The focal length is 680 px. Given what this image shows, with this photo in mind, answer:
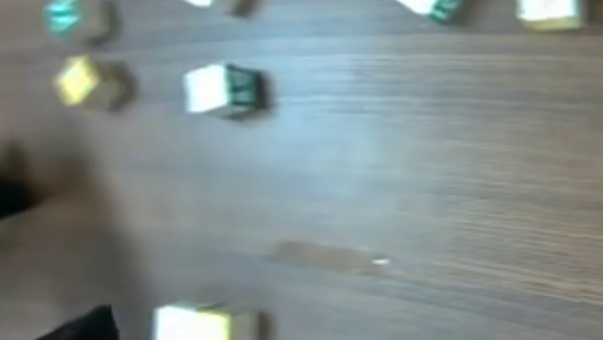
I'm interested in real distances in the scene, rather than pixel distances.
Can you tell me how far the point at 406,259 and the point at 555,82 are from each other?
5.65 inches

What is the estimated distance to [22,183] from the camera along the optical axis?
0.641m

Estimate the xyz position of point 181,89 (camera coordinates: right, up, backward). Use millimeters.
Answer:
(-88, 63, -543)

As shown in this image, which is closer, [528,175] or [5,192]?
[528,175]

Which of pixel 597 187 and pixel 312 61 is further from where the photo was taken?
pixel 312 61

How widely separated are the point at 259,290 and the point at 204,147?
113 millimetres

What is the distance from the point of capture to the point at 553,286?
1.237 feet

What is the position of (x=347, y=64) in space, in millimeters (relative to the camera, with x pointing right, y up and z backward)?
(32, 72, -461)

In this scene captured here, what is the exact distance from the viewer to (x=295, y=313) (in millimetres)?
476

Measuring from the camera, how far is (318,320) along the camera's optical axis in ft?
1.527

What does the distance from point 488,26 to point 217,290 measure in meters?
0.267

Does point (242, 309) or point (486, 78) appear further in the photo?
point (242, 309)

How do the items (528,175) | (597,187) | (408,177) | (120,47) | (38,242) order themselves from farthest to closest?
(38,242) > (120,47) > (408,177) > (528,175) > (597,187)

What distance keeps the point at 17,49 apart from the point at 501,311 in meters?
0.486

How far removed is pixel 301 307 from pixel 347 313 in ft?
0.117

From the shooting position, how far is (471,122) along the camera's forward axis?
1.338ft

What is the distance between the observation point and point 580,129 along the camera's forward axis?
1.212ft

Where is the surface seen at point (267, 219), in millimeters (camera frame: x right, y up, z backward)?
(-21, -33, -492)

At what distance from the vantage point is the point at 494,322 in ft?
1.303

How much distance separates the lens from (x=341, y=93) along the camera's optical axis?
0.462m

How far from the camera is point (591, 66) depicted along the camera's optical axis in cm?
36.7

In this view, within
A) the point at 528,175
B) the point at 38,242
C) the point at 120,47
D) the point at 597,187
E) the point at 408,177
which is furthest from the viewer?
the point at 38,242

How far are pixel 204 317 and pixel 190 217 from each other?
0.274 feet
